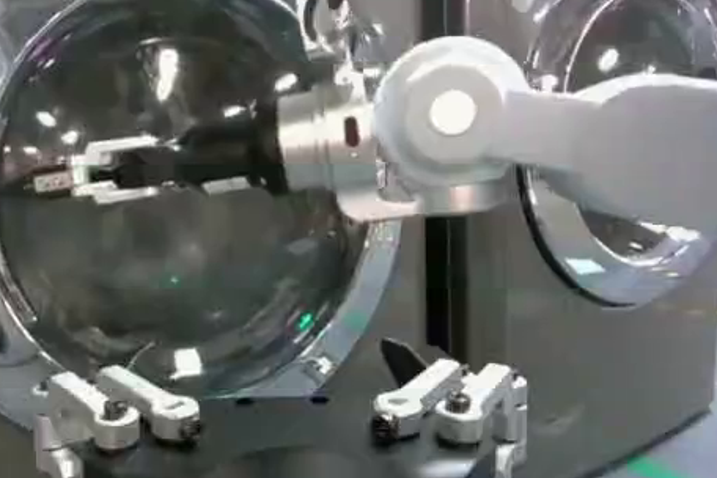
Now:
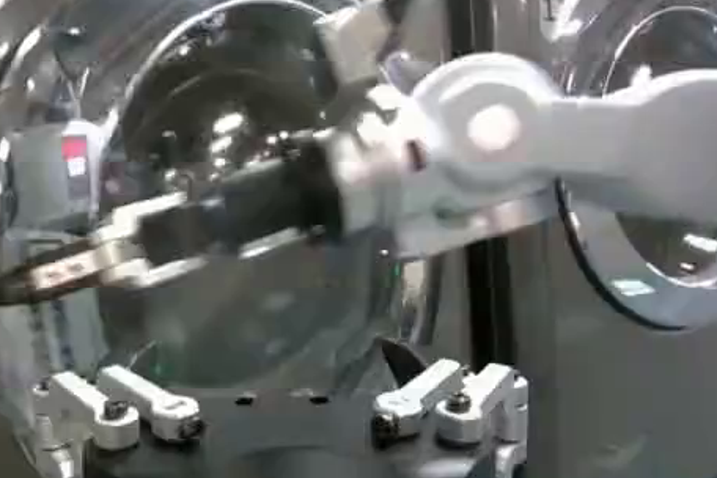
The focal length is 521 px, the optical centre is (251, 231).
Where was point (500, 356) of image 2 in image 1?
[453, 330]
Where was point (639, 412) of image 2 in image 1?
[581, 385]
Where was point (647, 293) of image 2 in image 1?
[597, 271]
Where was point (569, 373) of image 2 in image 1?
[519, 345]
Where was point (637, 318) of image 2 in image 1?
[588, 295]
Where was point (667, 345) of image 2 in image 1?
[612, 321]
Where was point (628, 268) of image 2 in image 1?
[581, 246]
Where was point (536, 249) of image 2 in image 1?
[495, 222]
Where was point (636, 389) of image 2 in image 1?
[580, 362]
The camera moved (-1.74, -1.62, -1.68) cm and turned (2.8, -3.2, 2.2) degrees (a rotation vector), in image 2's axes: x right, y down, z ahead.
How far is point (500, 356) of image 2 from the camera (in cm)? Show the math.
In image 1: (453, 330)
Lens distortion: small
With the camera's turn undone = (453, 330) rotated by (-2.8, 3.2, -2.2) degrees = (494, 351)
Shift in x = 494 - 500 = -6 px, too small to triangulate
Depth ≈ 75.9 cm
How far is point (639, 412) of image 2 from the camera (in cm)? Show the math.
In image 1: (581, 385)
Lens distortion: small
With the camera's turn undone = (581, 385) rotated by (-2.8, 3.2, -2.2) degrees = (636, 406)
Shift in y = 406 - 412 = -6 px, too small to triangulate
Depth ≈ 80.0 cm
